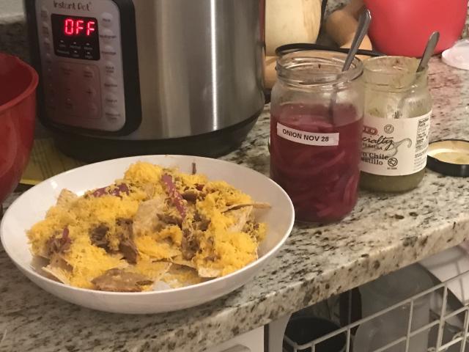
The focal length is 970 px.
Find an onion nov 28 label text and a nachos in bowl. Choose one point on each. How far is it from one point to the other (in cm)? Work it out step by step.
Onion nov 28 label text: at (307, 136), depth ≈ 93.0 cm
Nachos in bowl: at (148, 232), depth ≈ 89.0 cm
Gap across the image ≈ 17.5 cm
Depth gap = 93.0 − 89.0 = 4.0 cm
Total distance = √(gap across the image² + depth gap²) = √(17.5² + 4.0²) = 18.0 cm
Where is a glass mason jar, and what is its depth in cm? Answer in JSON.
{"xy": [317, 133], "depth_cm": 92.6}
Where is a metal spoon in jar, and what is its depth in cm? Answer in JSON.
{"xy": [353, 50], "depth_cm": 93.4}
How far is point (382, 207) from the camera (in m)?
1.000
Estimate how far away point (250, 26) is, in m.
1.036
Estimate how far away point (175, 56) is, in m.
0.984
